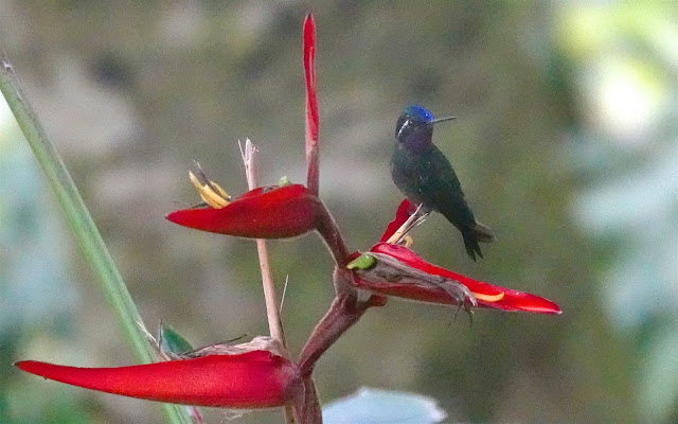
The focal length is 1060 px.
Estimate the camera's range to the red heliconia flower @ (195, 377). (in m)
0.502 m.

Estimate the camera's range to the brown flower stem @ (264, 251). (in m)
0.591 m.

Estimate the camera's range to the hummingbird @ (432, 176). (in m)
0.533 m.

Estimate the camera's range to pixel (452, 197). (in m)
0.534 m.

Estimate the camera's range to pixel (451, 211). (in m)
0.538 m.

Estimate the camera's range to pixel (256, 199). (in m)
0.475 m.

